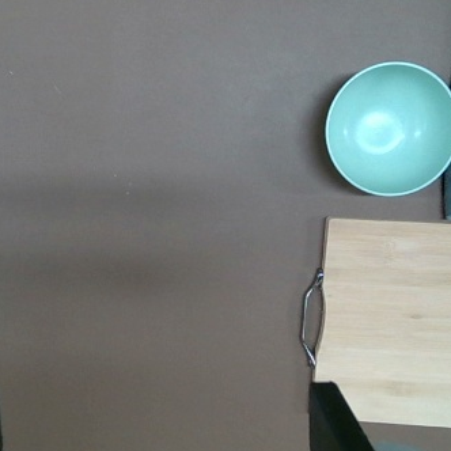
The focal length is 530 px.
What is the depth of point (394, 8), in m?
0.557
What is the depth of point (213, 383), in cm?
62.0
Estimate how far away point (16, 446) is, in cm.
64.4
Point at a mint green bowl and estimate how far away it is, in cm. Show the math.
Pixel: (394, 124)
Edge pixels: (368, 67), (416, 189)
Span in the image = √((416 - 368)² + (189 - 67)²) = 131 px
True span ≈ 13.3 cm
Depth = focal length × true span / span in the image = 530 × 13.3 / 131 = 53.8 cm
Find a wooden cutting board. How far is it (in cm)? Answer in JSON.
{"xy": [427, 341], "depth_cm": 58.9}
